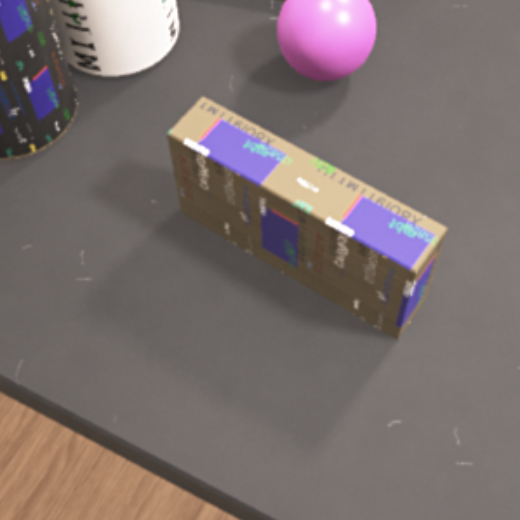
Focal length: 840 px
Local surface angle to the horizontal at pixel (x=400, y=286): 90°
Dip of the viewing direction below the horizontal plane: 58°
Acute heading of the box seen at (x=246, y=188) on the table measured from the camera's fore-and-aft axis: 53°
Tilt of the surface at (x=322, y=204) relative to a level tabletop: 0°
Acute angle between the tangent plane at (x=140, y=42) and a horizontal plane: 90°
